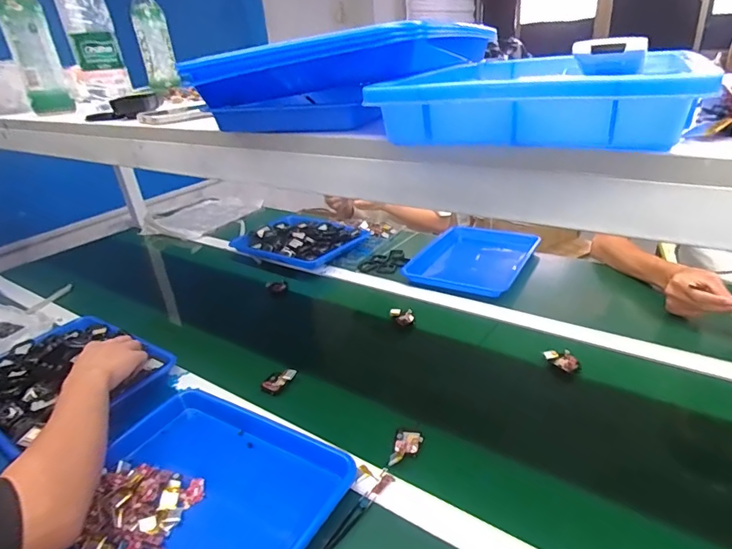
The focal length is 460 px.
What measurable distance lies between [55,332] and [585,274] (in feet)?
3.552

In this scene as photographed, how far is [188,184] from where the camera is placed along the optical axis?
6.863ft

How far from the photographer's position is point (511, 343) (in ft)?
2.633

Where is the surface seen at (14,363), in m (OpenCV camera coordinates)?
(-0.586, 0.149, 0.802)

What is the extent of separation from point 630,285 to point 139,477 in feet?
2.995

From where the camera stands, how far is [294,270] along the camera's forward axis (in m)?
1.123

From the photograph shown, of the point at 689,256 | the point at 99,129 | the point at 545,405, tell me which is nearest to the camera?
the point at 99,129

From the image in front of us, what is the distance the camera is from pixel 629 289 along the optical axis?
900 millimetres

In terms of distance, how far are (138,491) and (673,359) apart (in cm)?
78.4

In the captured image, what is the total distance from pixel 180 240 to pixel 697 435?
1.420 m

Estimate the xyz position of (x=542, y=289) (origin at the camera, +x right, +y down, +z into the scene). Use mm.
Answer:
(404, 35, 1010)

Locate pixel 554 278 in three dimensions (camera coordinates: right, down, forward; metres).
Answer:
(0.434, 0.008, 1.016)

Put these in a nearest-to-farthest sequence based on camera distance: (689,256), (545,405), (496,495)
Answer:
(496,495) → (545,405) → (689,256)

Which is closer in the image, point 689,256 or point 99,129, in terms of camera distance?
point 99,129

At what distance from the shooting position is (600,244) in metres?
0.984

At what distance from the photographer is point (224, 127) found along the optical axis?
46.6 centimetres

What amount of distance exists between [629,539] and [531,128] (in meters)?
0.483

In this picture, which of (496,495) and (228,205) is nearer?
(496,495)

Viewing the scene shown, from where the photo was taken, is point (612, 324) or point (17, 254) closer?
point (612, 324)

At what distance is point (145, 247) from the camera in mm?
1530

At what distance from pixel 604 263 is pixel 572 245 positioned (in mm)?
1501

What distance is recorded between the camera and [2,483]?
44.2 cm

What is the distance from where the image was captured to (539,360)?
2.415 ft
